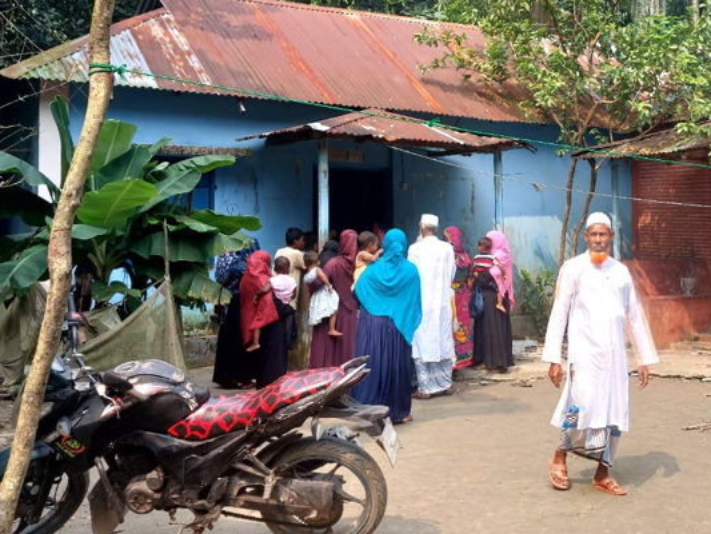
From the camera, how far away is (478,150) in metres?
11.5

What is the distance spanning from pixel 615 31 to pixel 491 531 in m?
8.68

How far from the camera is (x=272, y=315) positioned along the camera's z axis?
928 centimetres

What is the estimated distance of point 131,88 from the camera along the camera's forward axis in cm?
1086

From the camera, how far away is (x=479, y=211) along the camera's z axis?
1375cm

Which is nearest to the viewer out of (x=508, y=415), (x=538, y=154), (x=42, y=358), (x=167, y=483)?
(x=42, y=358)

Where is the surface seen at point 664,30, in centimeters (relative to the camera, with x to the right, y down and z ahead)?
(391, -299, 1185)

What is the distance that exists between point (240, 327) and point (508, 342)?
307cm

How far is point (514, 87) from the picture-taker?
555 inches

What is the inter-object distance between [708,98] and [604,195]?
6.53 ft

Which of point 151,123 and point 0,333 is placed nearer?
point 0,333

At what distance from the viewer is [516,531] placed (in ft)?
16.6

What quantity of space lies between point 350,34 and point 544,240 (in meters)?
4.20

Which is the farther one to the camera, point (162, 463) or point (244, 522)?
point (244, 522)

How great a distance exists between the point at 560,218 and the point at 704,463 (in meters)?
8.09

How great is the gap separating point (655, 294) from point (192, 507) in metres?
9.74

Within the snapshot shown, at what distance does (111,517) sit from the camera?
465 cm

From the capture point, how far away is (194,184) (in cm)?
869

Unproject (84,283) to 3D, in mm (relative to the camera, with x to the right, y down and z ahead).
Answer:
(-2468, 152, 8749)

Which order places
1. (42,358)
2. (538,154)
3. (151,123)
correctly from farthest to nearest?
(538,154) → (151,123) → (42,358)

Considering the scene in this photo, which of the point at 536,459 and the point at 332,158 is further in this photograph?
the point at 332,158

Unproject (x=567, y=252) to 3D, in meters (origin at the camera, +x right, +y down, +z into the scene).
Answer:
(3.22, -0.21, 14.28)

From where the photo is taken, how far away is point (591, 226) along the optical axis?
5855mm
